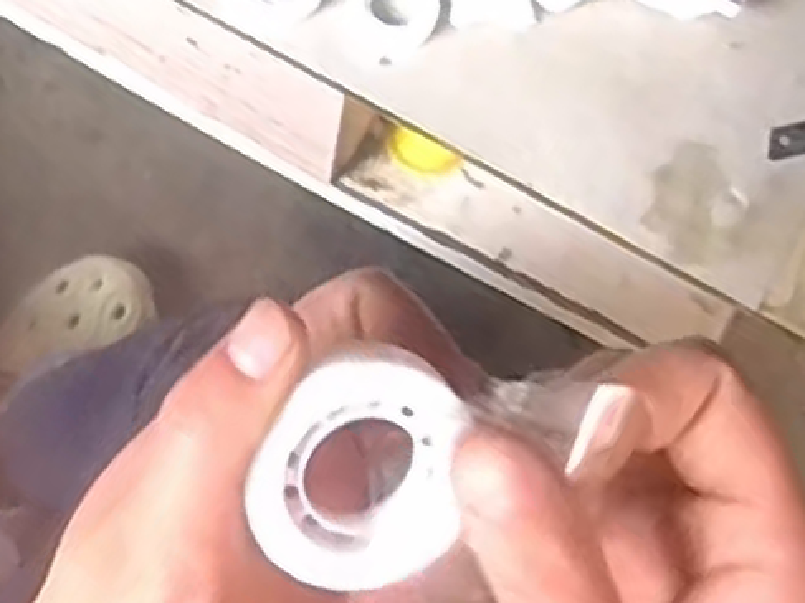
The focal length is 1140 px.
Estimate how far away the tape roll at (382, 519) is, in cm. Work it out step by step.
Endpoints: (357, 350), (357, 594)
True size ~ 5.1 cm
Size in pixels = 594 - 350 = 244 px
Depth = focal length * true size / size in pixels = 1140 * 5.1 / 244 = 23.8 cm
